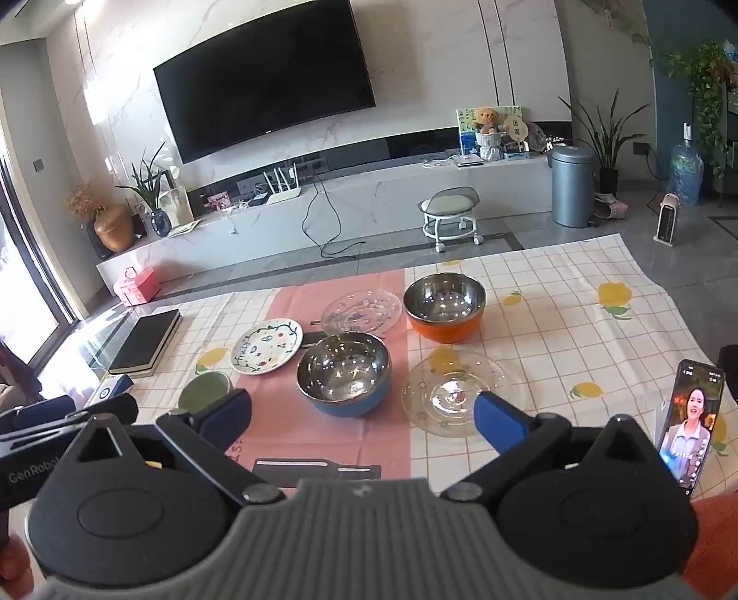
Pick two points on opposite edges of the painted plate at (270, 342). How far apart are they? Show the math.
Actual span ≈ 14.6 cm
Opposite edges: (233, 368), (299, 324)
Apparent span = sqrt((299 - 233)^2 + (368 - 324)^2) = 79 px
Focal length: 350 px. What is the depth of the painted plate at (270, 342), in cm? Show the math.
Distance = focal length * actual span / apparent span = 350 * 14.6 / 79 = 64.7 cm
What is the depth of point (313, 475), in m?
0.398
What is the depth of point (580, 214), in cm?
146.9
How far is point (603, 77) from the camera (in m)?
1.371
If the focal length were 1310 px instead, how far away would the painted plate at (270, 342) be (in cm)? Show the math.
Distance = focal length * actual span / apparent span = 1310 * 14.6 / 79 = 242.1 cm
